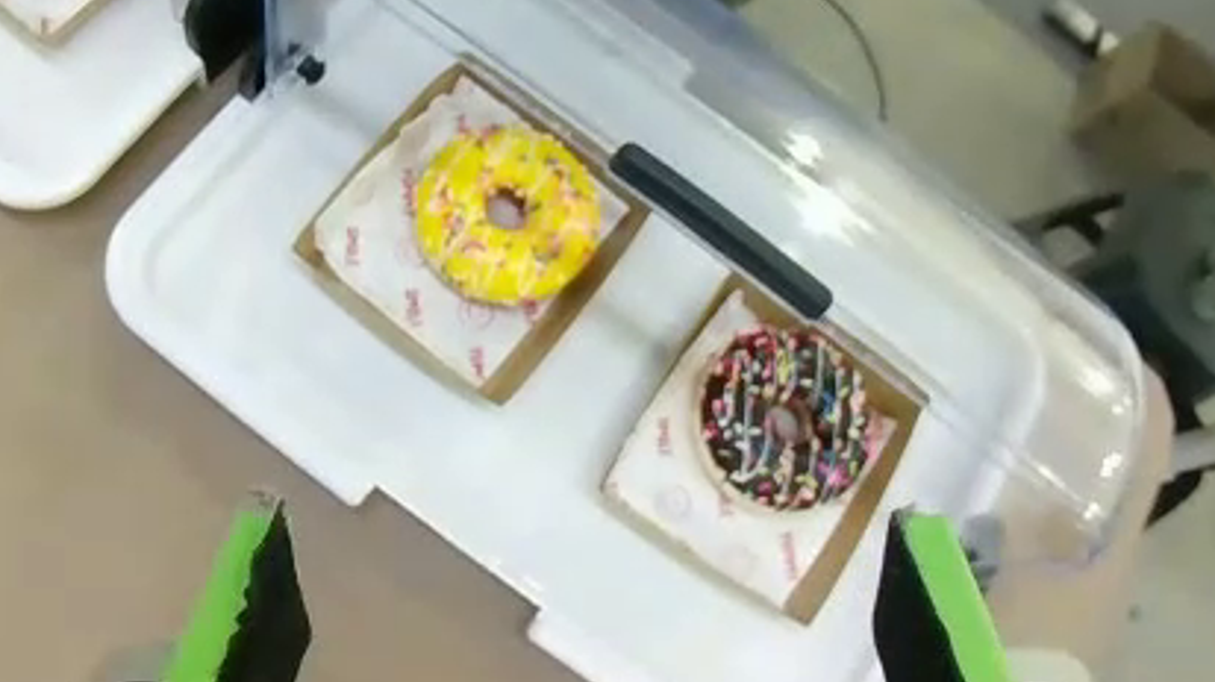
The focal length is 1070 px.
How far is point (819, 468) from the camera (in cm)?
50.9
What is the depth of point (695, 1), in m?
0.446
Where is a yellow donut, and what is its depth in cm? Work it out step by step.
Position in the image: (498, 263)
Opposite edges: (416, 216), (598, 216)
Apparent size = 598 - 416 = 182 px
Physical size ≈ 9.1 cm
Depth = focal length * physical size / apparent size = 1070 * 9.1 / 182 = 53.5 cm
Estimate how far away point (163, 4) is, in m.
0.561
